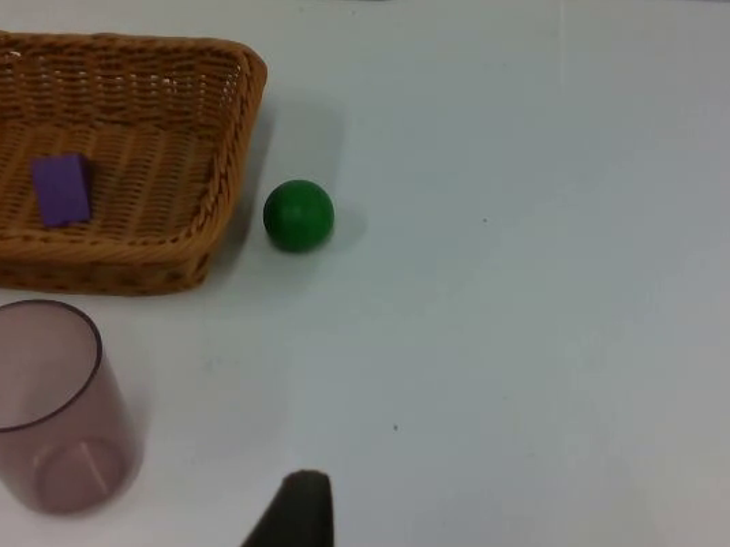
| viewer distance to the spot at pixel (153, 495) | 41.6cm. |
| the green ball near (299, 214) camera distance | 51.0cm. |
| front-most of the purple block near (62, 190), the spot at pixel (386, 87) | The purple block near (62, 190). |
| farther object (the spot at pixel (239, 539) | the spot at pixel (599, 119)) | The spot at pixel (599, 119). |
